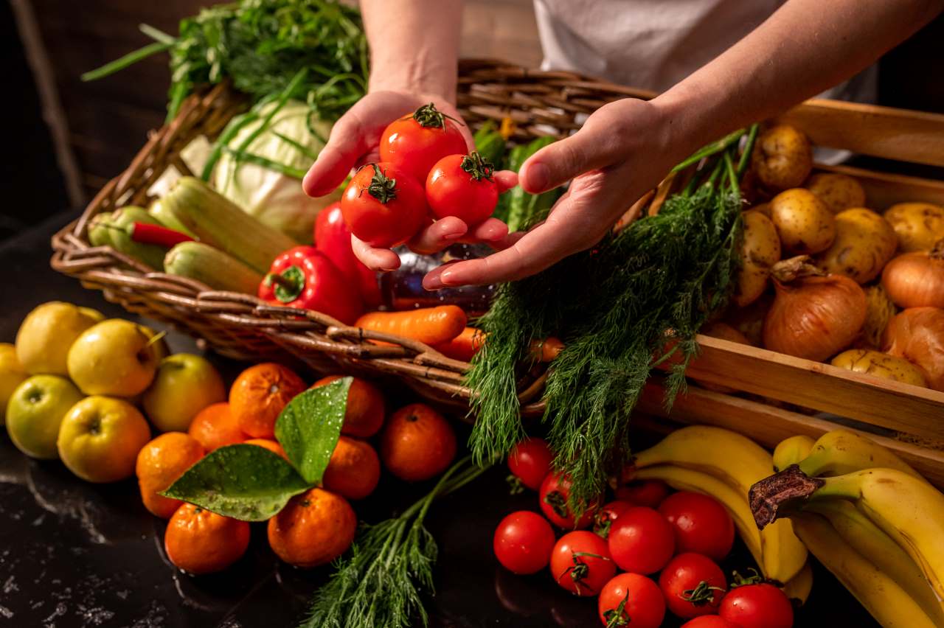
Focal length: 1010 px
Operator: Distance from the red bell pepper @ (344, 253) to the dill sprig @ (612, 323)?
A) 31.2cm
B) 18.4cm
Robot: A
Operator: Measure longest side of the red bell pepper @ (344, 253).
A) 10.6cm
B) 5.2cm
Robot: A
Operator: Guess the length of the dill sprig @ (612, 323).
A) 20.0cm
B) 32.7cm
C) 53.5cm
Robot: B
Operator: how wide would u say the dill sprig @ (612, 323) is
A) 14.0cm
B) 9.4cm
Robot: A
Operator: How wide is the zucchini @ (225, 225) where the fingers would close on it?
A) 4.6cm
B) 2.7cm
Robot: A
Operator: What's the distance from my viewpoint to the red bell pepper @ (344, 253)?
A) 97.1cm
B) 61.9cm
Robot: A
